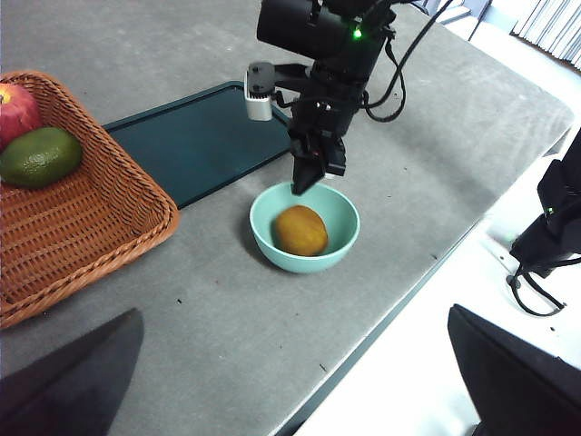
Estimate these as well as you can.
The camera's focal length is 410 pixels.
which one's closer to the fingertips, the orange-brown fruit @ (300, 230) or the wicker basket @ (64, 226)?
orange-brown fruit
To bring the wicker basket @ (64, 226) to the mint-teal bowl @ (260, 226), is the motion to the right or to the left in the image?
right
